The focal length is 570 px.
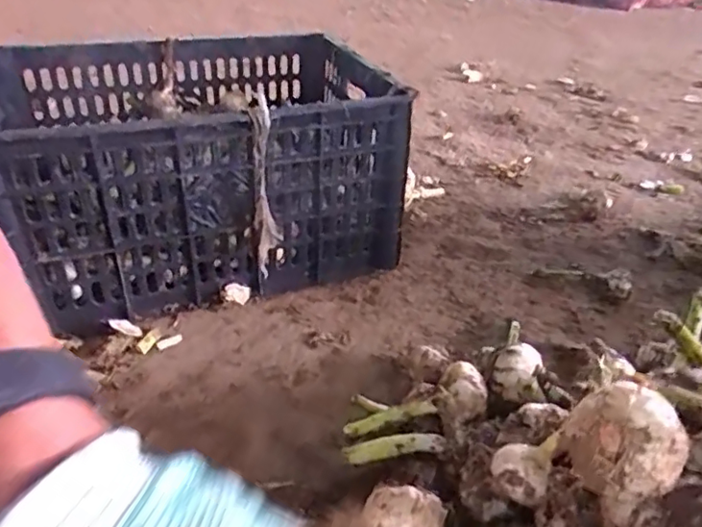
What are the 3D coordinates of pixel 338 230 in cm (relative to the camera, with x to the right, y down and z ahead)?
(-1.5, -3.9, 67.9)

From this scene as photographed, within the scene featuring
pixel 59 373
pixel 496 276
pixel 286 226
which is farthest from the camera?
pixel 496 276

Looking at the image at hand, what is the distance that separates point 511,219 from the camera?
0.884m

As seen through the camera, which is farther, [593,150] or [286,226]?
[593,150]

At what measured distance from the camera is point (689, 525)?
0.256m

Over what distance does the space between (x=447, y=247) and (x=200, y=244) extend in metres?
0.349

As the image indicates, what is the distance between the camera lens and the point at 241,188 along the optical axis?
594 mm

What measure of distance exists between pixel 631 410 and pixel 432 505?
0.490 ft

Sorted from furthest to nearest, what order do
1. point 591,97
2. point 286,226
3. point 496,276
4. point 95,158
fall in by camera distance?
point 591,97 → point 496,276 → point 286,226 → point 95,158

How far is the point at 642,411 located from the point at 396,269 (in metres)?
0.488

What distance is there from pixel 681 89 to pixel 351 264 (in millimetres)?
1195

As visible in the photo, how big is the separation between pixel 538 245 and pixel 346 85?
350 mm

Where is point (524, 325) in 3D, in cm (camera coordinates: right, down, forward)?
(20.1, 7.2, 66.1)

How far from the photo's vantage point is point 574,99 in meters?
1.355

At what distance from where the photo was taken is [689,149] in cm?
111.6

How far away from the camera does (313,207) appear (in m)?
0.641

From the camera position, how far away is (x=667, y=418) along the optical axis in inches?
10.01

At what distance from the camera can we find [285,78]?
32.33 inches

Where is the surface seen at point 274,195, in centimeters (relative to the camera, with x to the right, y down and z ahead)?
(-8.3, -7.3, 61.7)

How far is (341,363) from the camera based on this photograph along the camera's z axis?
591 millimetres

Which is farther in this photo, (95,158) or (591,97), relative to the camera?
(591,97)

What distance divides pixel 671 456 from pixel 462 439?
0.622 feet

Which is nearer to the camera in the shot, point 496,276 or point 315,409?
point 315,409
